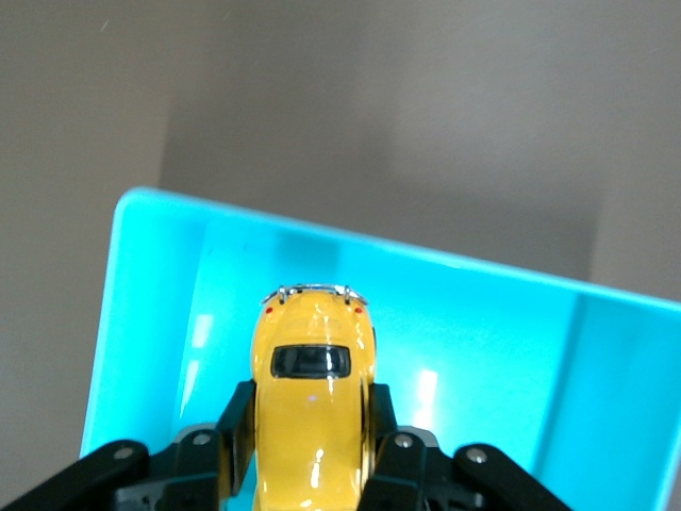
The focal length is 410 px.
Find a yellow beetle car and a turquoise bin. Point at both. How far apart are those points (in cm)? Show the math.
Yellow beetle car: pixel (313, 361), depth ≈ 13.8 cm
Turquoise bin: pixel (554, 369), depth ≈ 31.4 cm
Gap in the image plane ≈ 18.0 cm
Depth gap = 31.4 − 13.8 = 17.6 cm
Total distance = √(gap in the image plane² + depth gap²) = √(18.0² + 17.6²) = 25.2 cm
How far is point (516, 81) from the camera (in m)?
0.299
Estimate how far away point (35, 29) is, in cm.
32.0
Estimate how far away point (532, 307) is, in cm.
31.1
